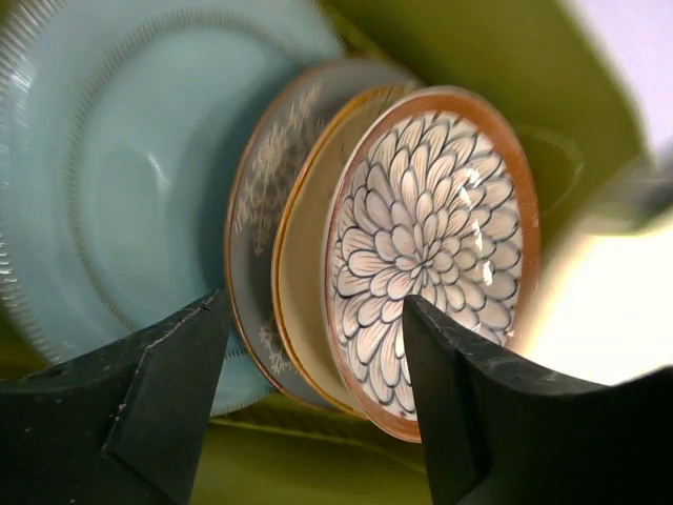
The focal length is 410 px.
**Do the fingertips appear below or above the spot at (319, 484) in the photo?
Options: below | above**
above

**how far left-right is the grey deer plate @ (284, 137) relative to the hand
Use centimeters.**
1.7 centimeters to the left

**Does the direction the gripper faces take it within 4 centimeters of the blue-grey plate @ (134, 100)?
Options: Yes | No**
No

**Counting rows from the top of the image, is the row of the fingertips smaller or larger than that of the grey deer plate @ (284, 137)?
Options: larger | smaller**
larger

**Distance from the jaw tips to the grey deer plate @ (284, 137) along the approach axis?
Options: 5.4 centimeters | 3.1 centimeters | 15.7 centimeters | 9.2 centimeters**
9.2 centimeters

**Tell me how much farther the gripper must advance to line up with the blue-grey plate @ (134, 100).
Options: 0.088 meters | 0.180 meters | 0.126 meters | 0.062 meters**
0.062 meters

